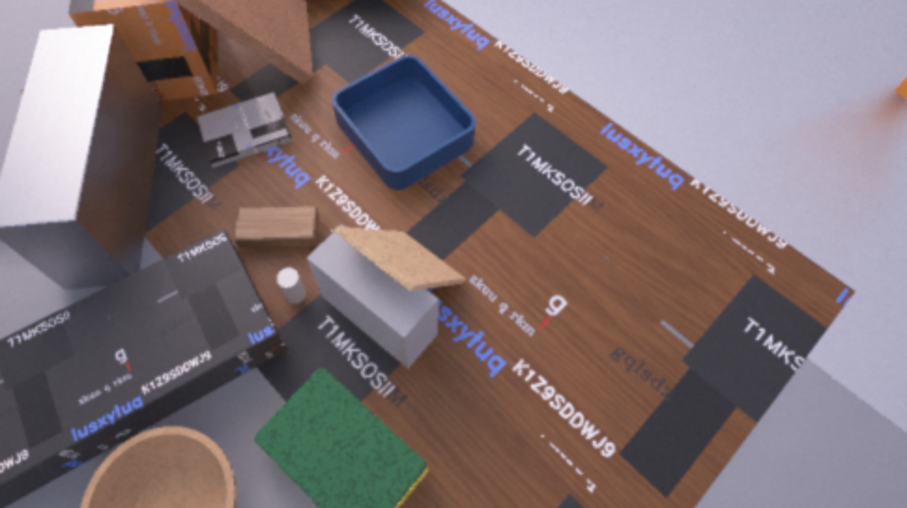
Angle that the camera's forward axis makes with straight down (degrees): 26 deg
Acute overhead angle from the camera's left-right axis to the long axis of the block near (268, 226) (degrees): 2 deg
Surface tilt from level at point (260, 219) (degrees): 0 deg
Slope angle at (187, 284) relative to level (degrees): 0 deg
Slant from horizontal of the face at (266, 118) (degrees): 10 deg
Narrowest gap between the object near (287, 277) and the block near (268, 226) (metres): 0.031m
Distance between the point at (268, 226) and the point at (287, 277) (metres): 0.055m
